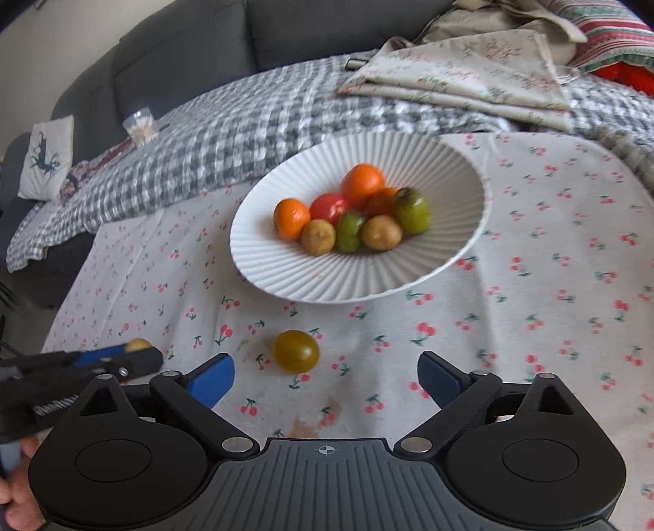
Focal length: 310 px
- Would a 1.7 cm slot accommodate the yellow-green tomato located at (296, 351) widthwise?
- No.
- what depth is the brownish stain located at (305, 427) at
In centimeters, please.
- That's 17.5 cm.
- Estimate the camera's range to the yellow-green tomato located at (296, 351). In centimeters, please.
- 19.0 cm or so.
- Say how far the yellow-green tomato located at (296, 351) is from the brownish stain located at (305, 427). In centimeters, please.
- Approximately 4.9 cm.
